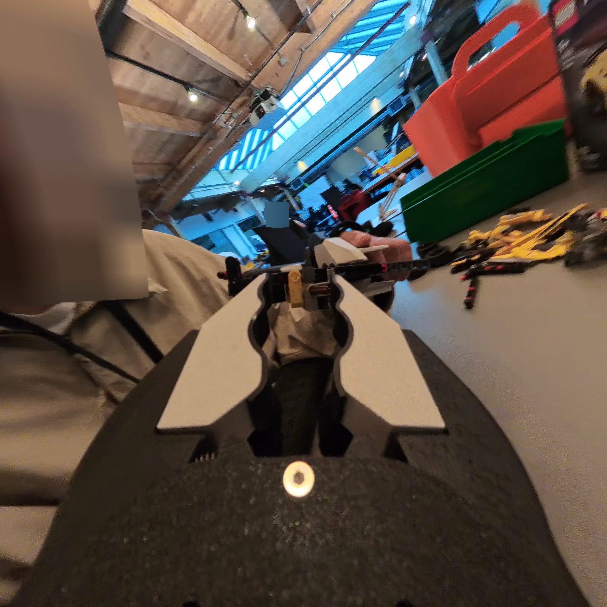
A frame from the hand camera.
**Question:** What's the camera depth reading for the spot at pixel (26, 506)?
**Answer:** 22 cm

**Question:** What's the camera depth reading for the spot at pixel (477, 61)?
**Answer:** 434 cm

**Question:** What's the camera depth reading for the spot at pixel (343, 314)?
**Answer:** 10 cm

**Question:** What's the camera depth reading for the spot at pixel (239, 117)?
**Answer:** 462 cm

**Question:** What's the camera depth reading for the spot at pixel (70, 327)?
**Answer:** 30 cm

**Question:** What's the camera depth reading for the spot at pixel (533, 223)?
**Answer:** 41 cm

